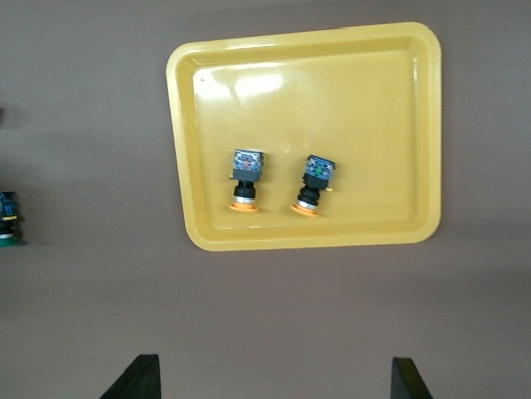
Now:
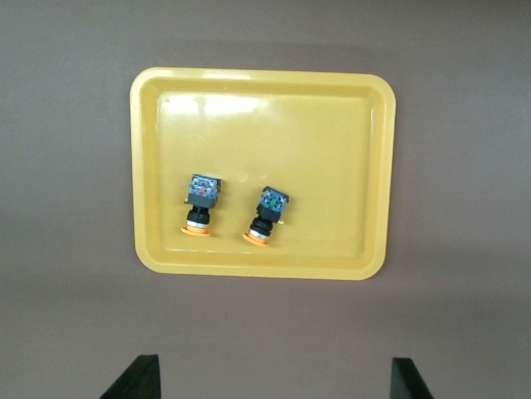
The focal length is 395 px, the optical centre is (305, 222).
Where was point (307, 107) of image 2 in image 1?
[346, 67]
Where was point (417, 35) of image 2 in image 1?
out of view
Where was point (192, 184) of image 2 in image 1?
[236, 159]
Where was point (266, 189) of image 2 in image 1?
[310, 157]
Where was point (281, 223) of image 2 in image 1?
[329, 191]
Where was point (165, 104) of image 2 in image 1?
[201, 80]
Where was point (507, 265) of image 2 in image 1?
out of view
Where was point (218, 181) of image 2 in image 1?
[261, 154]
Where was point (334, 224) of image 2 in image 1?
[383, 187]
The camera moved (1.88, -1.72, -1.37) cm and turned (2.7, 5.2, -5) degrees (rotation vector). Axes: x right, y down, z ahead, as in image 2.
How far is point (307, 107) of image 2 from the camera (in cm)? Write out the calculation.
In image 1: (346, 67)
Lens distortion: small
Without the rotation = (346, 67) rotated by (-2.7, -5.2, 5) degrees = (322, 92)
Disparity in x = 322 - 307 = 15 px
Pixels from centre = 322 - 305 = 17 px
Depth = (focal length × move right - pixels from centre × move ahead) / disparity = (395 × 1.88 - 17 × (-1.37)) / 15 = (742.6 - (-23.29)) / 15 = 765.89 / 15 = 51.1 cm
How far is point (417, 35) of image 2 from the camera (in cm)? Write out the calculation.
In image 1: out of view, so can't triangulate
Estimated depth ≈ 50.3 cm
